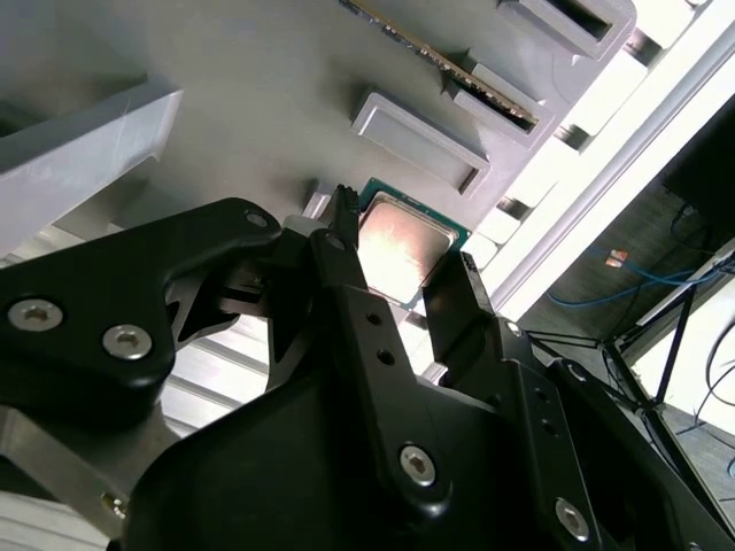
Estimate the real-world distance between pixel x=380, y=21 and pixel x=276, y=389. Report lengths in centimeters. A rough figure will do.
13 centimeters
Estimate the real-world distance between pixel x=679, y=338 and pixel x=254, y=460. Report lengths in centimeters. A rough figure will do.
120 centimeters
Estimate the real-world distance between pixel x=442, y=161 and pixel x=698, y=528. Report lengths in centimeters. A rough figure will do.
14 centimeters
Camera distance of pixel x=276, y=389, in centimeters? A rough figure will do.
8 centimeters
